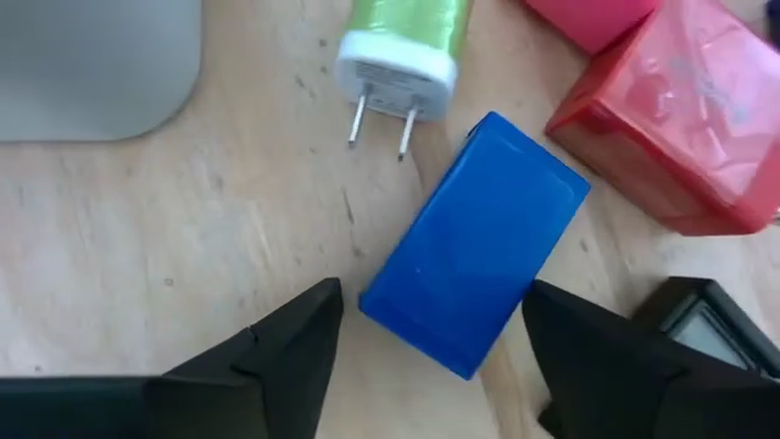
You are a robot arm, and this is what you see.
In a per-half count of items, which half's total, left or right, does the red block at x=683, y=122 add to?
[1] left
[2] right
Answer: 2
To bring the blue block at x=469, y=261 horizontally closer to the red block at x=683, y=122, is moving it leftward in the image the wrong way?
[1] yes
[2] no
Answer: 1
